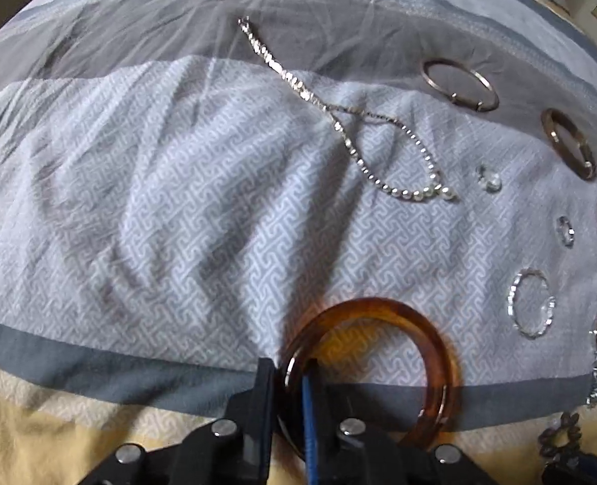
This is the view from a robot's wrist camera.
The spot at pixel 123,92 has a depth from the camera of 16.1cm.
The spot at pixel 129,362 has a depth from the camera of 10.8cm.
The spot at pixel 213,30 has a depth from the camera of 18.9cm.
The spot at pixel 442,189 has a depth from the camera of 15.7cm.
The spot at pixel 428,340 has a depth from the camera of 12.1cm.
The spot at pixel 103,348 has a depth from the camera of 10.7cm.
